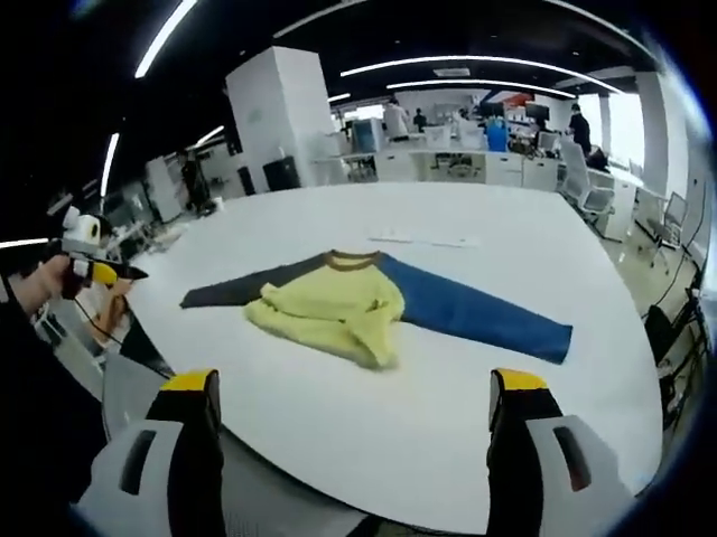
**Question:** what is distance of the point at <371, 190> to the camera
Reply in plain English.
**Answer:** The point at <371, 190> lies at roughly 1.07 m from the camera.

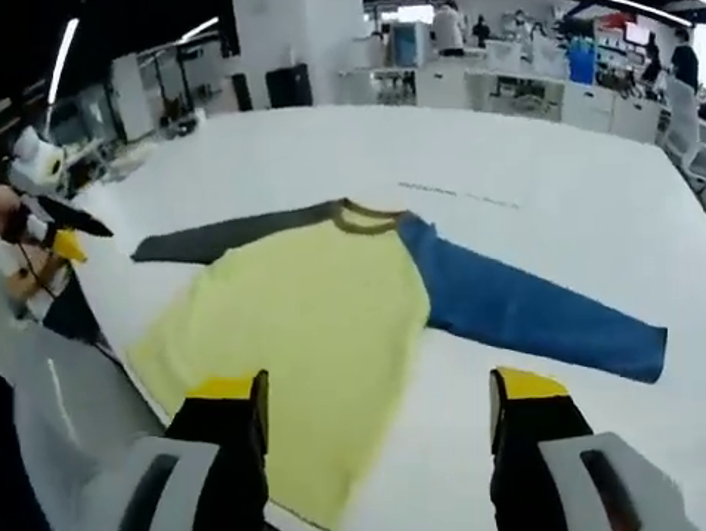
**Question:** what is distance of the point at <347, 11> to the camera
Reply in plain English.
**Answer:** The point at <347, 11> lies at roughly 2.48 m from the camera.

